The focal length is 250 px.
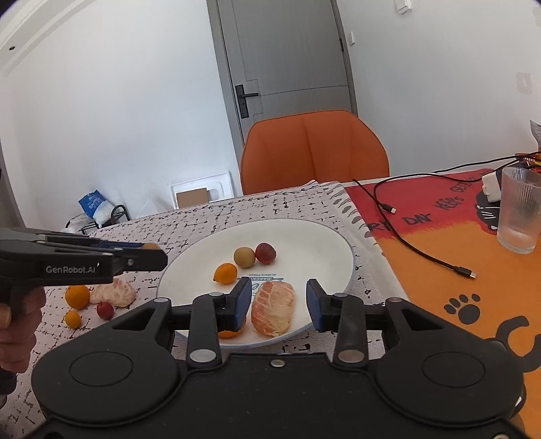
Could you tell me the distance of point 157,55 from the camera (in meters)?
1.346

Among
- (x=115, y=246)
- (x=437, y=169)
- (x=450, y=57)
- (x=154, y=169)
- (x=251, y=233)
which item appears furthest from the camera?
(x=154, y=169)

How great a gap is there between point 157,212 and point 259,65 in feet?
4.086

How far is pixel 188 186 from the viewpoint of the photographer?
1763 mm

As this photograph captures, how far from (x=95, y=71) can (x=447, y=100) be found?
2.254 metres

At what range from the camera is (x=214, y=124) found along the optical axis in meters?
1.605

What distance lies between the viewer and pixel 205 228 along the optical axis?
441 millimetres

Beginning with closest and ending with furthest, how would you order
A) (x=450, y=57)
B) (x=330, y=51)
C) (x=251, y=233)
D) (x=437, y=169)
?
(x=251, y=233)
(x=450, y=57)
(x=437, y=169)
(x=330, y=51)

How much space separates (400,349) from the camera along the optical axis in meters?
0.055

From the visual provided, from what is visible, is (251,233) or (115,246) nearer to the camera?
(115,246)

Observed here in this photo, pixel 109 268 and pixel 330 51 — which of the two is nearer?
pixel 109 268

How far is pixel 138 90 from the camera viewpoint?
1444 mm

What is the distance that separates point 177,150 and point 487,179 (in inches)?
70.10

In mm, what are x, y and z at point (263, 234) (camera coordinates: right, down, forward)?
(-18, 16, 331)

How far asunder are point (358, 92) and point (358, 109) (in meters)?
0.125

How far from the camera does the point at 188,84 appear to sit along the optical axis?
146.8 centimetres

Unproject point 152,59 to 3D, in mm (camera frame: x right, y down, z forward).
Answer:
(-890, -1165, 1356)

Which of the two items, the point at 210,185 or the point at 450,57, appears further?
the point at 210,185

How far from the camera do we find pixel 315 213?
421 mm

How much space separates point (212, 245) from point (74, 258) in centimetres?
21.6

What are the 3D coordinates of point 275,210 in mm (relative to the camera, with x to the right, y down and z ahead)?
(-4, -22, 454)

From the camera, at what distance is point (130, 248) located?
6.66 inches

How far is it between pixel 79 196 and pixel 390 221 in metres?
2.379
